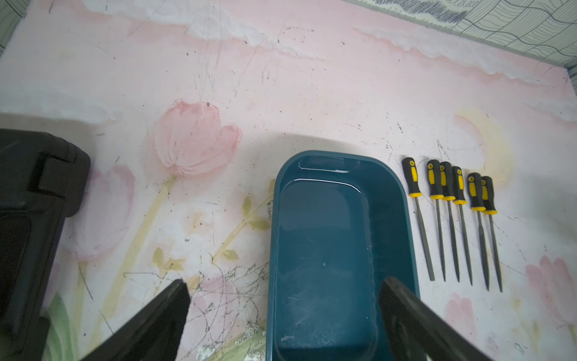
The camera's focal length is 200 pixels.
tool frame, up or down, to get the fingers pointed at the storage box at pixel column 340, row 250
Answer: down
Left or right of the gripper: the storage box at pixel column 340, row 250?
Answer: right
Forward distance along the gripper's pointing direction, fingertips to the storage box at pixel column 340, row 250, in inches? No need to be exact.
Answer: 6
